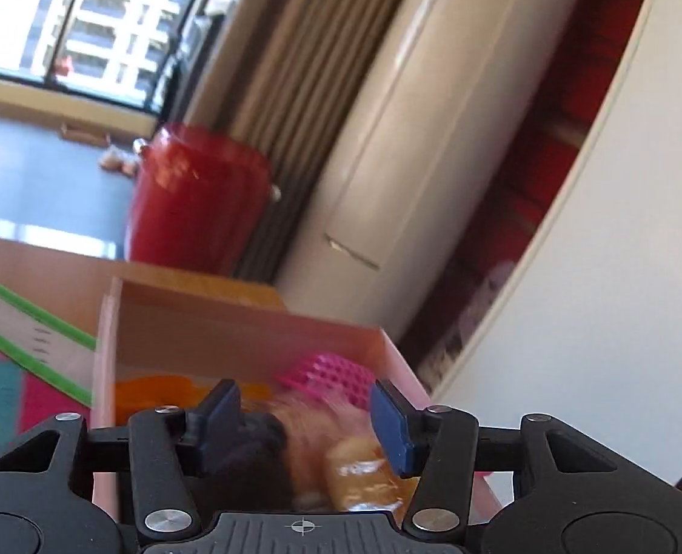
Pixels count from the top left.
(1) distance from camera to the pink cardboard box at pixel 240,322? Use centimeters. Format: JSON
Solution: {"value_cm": 27.4}
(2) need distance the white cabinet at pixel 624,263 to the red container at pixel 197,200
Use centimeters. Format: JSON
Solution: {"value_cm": 70.7}
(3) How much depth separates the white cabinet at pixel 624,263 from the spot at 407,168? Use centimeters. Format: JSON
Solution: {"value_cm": 26.3}
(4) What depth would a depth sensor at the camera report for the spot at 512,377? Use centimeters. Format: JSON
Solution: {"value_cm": 70.6}
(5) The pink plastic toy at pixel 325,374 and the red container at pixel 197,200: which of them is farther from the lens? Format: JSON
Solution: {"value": "red container"}
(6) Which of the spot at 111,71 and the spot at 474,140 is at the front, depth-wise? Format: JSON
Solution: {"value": "spot at 474,140"}
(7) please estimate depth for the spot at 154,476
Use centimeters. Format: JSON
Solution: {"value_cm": 6.9}
